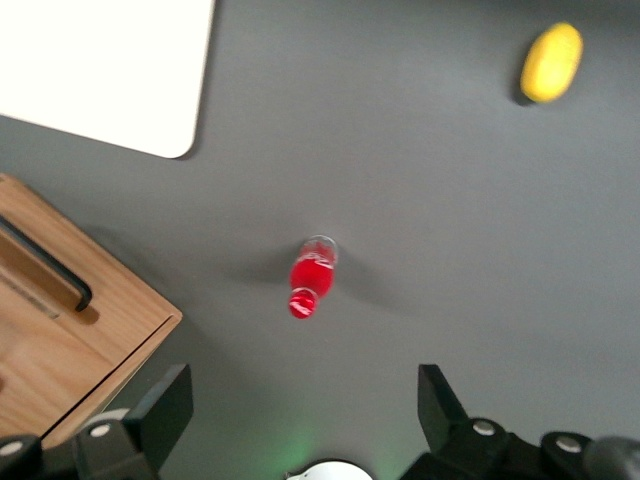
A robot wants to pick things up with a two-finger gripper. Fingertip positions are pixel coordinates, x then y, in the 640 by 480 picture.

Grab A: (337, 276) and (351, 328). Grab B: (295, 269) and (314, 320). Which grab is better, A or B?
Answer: B

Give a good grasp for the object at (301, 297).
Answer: [[283, 289], [327, 301]]

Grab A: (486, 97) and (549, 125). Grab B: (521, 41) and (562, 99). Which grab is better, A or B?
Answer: B

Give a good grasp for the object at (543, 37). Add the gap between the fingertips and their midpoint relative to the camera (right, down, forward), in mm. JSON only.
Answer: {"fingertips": [[512, 59], [579, 74]], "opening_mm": 85, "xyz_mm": [273, -214, 470]}

